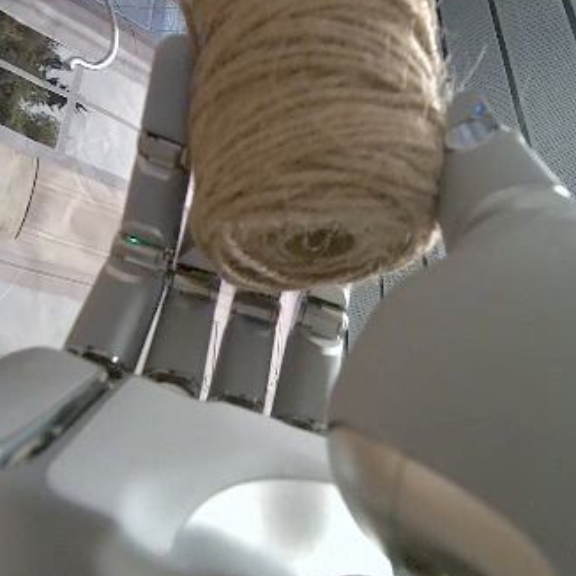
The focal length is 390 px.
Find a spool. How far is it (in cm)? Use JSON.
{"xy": [318, 99], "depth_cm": 8.0}
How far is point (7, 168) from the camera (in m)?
0.492
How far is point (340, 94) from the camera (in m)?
0.081
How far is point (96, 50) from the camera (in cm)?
60.9
